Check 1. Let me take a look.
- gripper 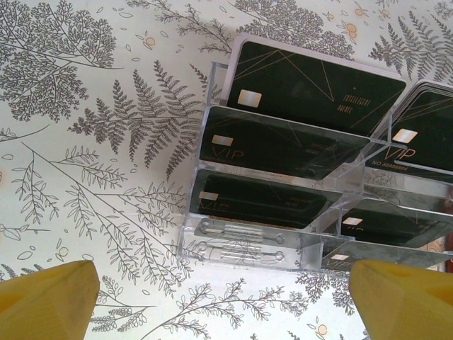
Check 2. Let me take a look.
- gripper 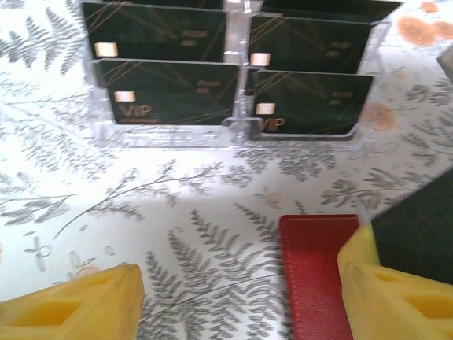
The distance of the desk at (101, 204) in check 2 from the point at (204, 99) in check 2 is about 97 mm.
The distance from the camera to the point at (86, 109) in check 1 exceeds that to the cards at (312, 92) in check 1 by 74 mm.
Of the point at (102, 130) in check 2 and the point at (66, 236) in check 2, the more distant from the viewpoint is the point at (102, 130) in check 2.
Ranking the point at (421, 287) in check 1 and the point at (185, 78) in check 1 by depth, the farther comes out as the point at (185, 78) in check 1.
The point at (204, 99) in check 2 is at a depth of 210 mm.
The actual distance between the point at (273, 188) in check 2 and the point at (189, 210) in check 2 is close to 61 mm.
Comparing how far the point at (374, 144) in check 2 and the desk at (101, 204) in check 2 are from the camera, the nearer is the desk at (101, 204) in check 2.
